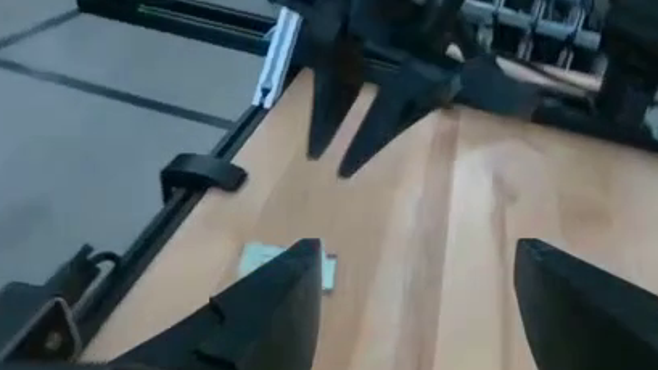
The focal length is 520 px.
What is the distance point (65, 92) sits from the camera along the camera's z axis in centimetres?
210.4

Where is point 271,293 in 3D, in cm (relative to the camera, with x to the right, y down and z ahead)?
(-0.9, 1.6, 8.0)

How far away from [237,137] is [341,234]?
14.2cm

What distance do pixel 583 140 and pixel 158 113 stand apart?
5.919ft

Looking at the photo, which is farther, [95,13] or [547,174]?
[95,13]

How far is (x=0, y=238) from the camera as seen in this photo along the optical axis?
1.467 metres

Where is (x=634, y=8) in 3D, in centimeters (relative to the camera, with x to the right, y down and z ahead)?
(30.1, -17.3, 48.4)

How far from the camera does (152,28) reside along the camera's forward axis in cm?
62.0

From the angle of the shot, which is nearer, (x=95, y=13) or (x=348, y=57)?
(x=348, y=57)

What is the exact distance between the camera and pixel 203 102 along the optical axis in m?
2.164

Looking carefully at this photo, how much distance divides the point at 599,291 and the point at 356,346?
242 millimetres

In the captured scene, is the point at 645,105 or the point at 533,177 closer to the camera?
the point at 533,177

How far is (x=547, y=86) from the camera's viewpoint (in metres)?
0.590

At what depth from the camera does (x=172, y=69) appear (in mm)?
2361

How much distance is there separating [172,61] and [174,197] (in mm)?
2190

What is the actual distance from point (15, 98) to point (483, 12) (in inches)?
71.74

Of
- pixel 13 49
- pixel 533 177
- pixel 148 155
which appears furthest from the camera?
pixel 13 49

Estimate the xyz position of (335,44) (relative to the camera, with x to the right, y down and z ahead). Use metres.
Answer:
(0.004, -0.081, 0.296)

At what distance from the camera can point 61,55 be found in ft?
7.626

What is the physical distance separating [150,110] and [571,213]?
6.253 feet

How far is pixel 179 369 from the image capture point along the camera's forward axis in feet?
0.191

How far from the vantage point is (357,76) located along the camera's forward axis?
0.328 metres

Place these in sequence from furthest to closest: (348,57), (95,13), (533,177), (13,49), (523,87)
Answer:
(13,49)
(95,13)
(533,177)
(348,57)
(523,87)
